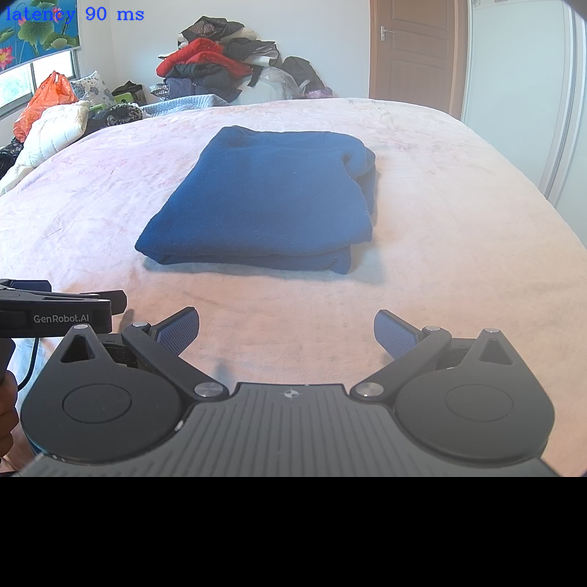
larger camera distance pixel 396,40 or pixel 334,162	pixel 396,40
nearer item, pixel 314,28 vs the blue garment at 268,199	the blue garment at 268,199
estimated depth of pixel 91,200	34.8 centimeters
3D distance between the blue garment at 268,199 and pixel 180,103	99.2 centimeters
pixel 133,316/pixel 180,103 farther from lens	pixel 180,103
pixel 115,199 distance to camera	34.1 centimeters
